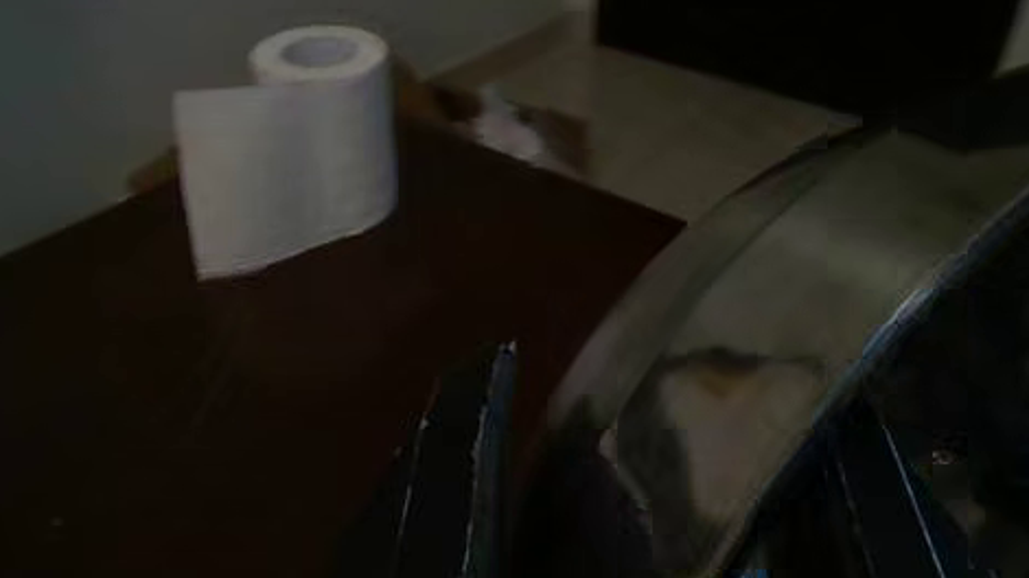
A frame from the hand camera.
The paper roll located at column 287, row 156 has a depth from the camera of 0.426 metres.
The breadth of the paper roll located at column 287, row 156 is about 0.104 metres.
